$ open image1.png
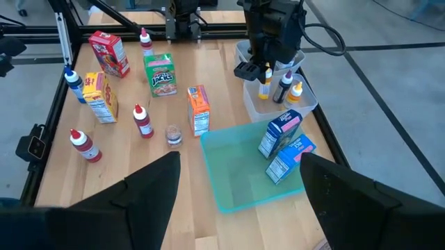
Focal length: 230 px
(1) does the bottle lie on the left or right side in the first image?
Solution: Left.
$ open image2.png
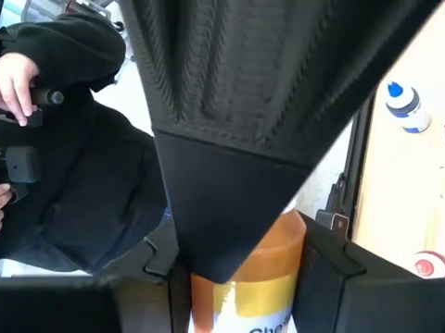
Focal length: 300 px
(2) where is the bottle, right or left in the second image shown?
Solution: Right.
